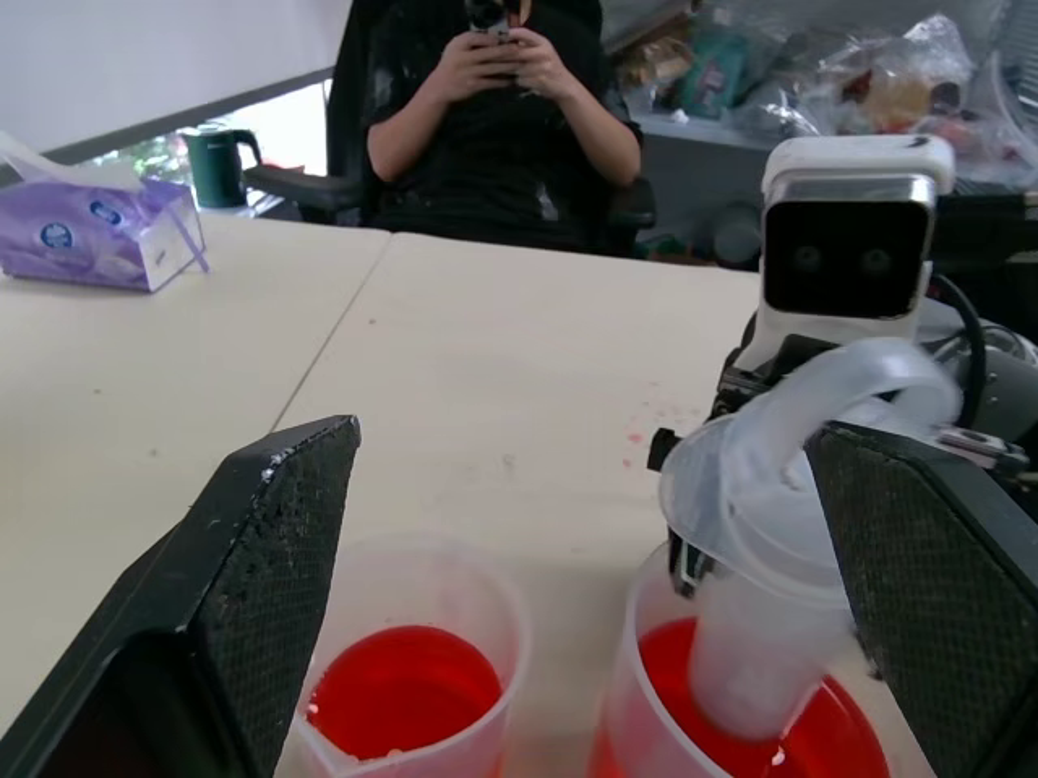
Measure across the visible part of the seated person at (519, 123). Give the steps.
Real size ~ 45.2 cm
Opposite edges: (363, 119), (637, 127)
Size in the image = sqrt((637 - 363)**2 + (127 - 119)**2) = 274 px
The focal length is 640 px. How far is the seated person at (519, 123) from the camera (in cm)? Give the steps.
Distance = focal length * real size / size in the image = 640 * 45.2 / 274 = 105.6 cm
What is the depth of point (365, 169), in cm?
106.4
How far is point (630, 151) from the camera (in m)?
1.041
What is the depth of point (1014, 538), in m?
0.063
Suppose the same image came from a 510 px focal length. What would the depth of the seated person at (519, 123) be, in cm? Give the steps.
Distance = focal length * real size / size in the image = 510 * 45.2 / 274 = 84.1 cm
